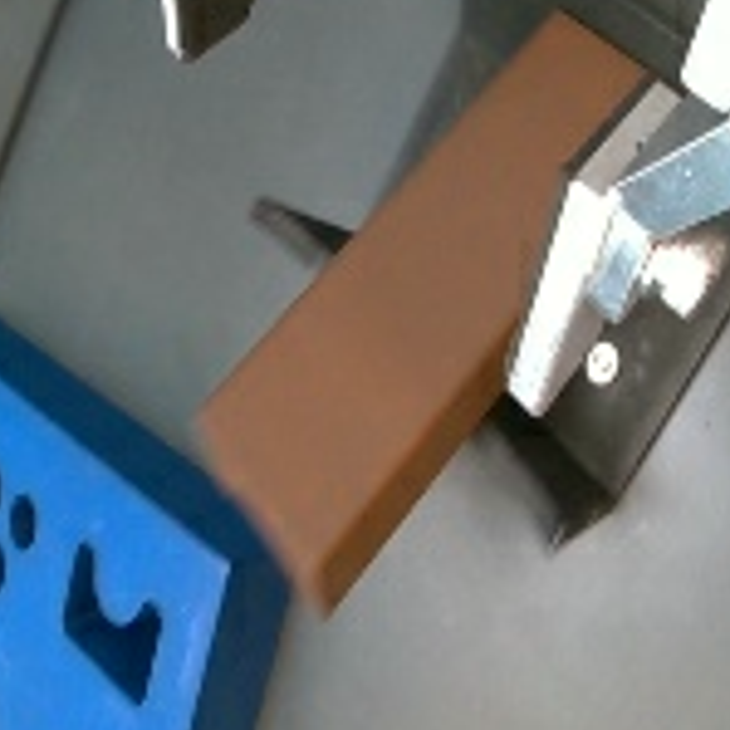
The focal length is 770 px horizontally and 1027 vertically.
Q1. Could you check if point (301, 438) is closer to the camera than 35 cm? Yes or no?
A1. yes

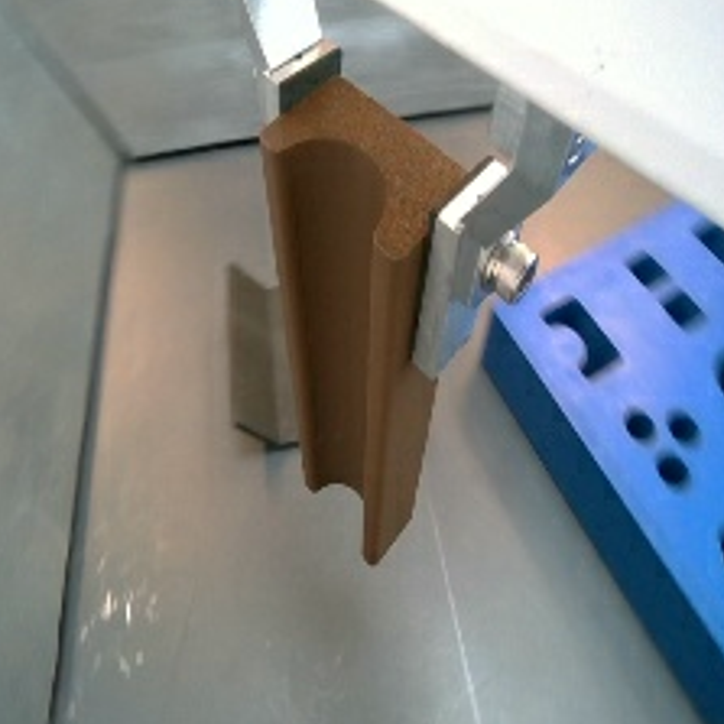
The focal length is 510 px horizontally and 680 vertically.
Q2. Could you check if point (183, 86) is closer to the camera than 23 cm? Yes or no?
A2. no

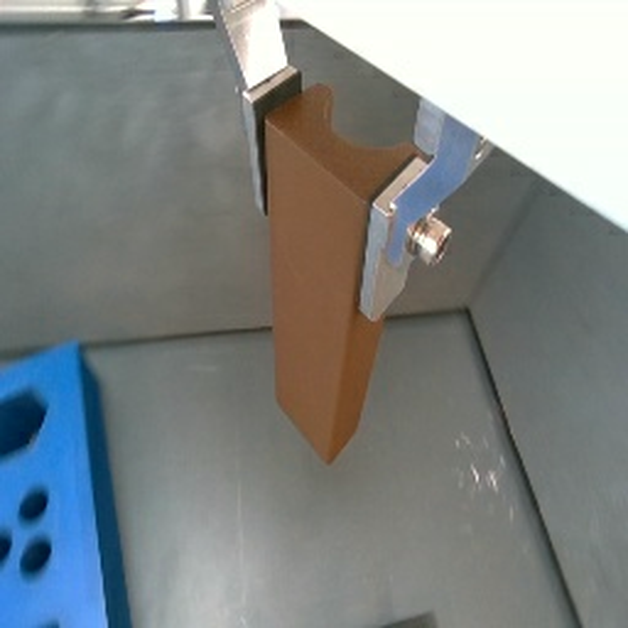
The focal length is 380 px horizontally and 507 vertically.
Q3. Could you check if point (496, 450) is closer to the camera than 20 cm? Yes or no?
A3. no

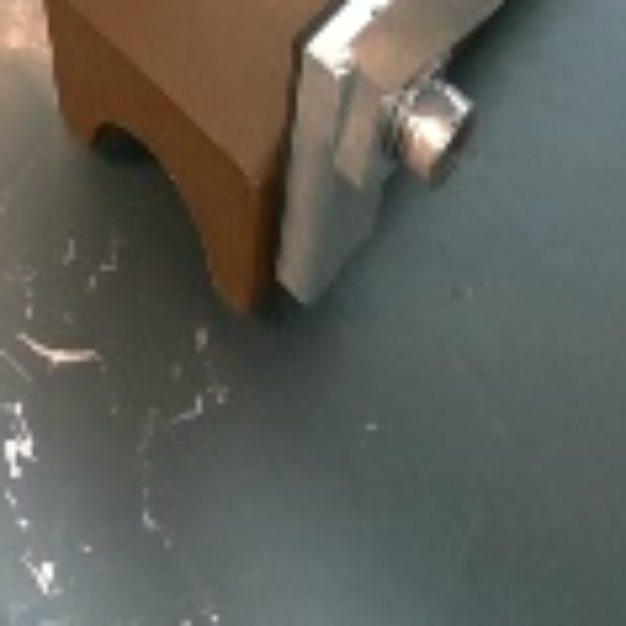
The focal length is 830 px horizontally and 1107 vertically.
Q4. Could you check if point (320, 421) is closer to the camera than 29 cm? Yes or no?
A4. yes

